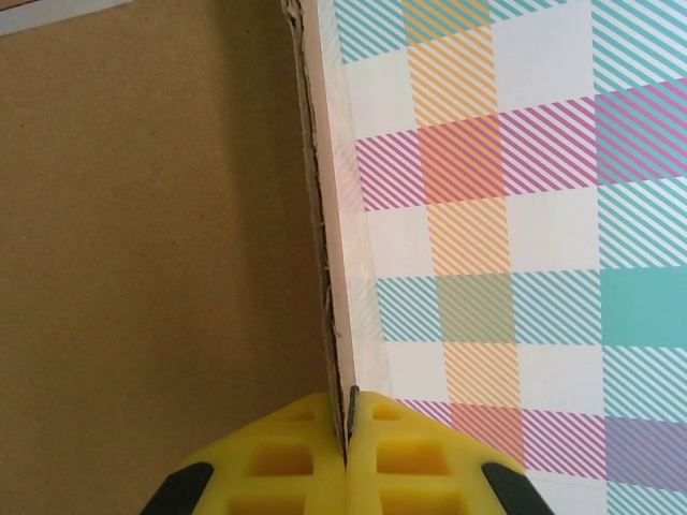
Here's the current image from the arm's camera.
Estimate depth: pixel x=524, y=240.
462 millimeters
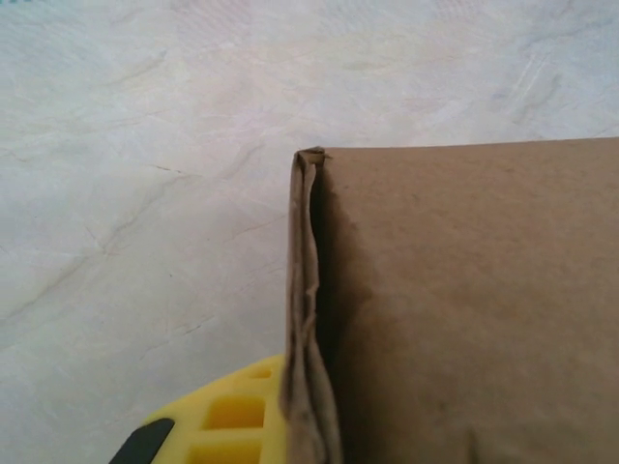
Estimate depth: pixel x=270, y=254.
219 millimeters
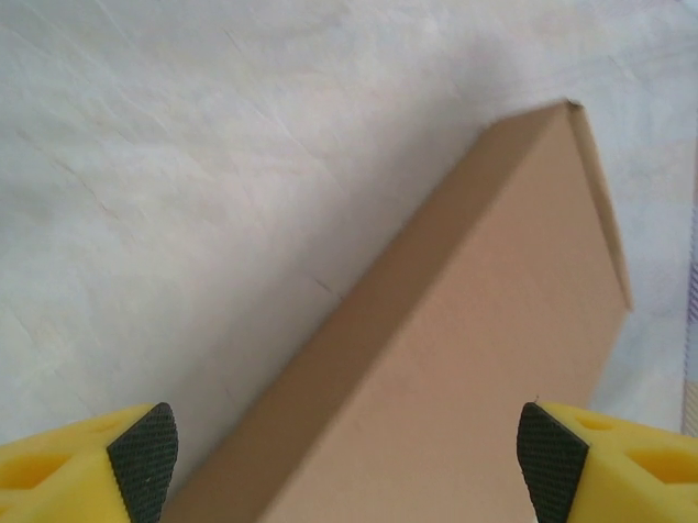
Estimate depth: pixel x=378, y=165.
214 millimeters
